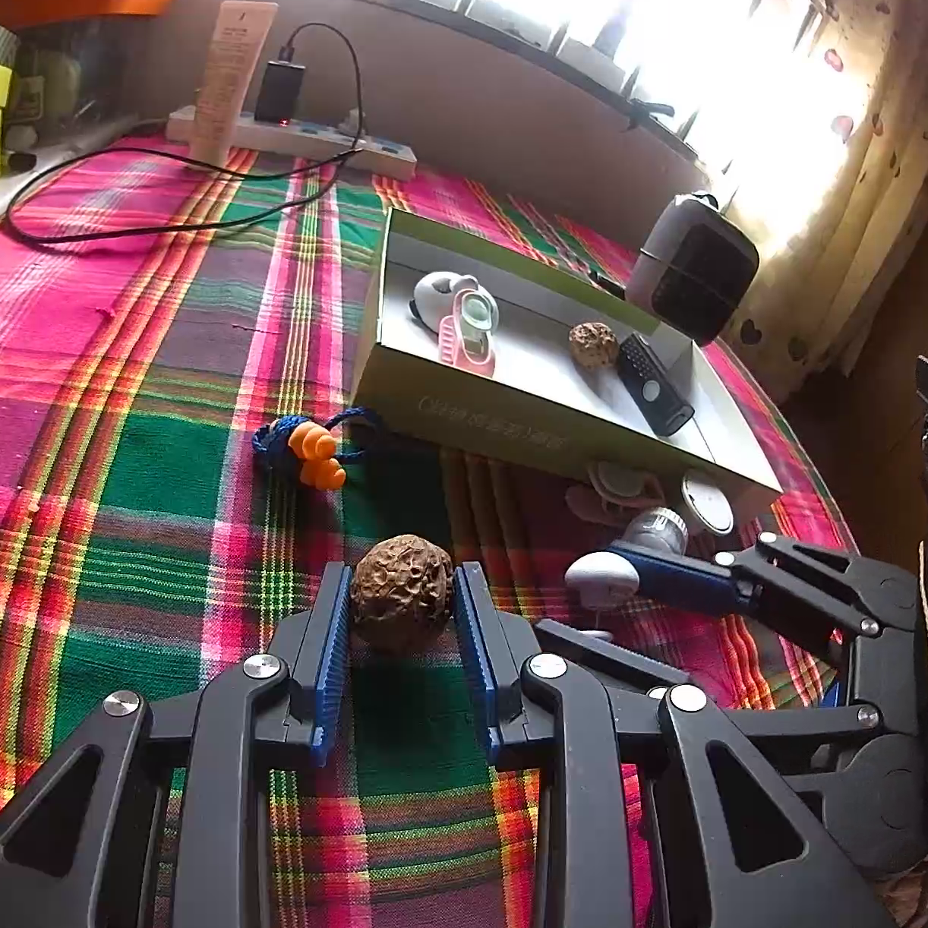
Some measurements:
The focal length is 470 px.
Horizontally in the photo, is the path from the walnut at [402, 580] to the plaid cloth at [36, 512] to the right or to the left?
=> left
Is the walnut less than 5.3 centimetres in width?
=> Yes
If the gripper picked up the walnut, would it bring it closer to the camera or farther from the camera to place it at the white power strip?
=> farther
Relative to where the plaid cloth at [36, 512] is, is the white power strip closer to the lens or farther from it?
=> farther
